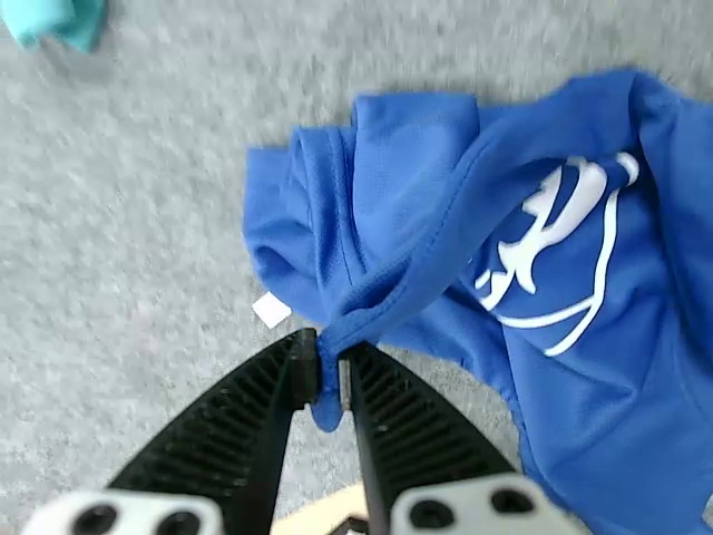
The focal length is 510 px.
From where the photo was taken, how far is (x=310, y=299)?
231 millimetres

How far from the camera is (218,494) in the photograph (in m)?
0.080

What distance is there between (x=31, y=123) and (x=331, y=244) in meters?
0.160

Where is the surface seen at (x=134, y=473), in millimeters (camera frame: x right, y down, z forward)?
(-34, 35, 84)

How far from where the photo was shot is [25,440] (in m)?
0.280

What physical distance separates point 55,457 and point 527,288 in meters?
0.266

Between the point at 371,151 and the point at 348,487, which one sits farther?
the point at 348,487

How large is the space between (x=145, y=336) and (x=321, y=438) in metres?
0.107

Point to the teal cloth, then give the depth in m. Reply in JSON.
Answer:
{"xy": [57, 20], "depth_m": 0.204}

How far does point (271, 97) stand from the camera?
0.778 feet

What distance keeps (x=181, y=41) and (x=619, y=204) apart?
20.9 cm

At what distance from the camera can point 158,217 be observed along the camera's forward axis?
25.2 cm

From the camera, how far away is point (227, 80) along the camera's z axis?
0.775 feet

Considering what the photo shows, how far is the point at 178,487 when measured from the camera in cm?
8.1

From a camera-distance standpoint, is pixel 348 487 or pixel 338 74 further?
pixel 348 487

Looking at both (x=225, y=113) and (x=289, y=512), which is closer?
(x=225, y=113)

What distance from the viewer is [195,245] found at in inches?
9.99

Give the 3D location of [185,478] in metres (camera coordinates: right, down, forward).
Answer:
(-0.026, 0.035, 0.083)
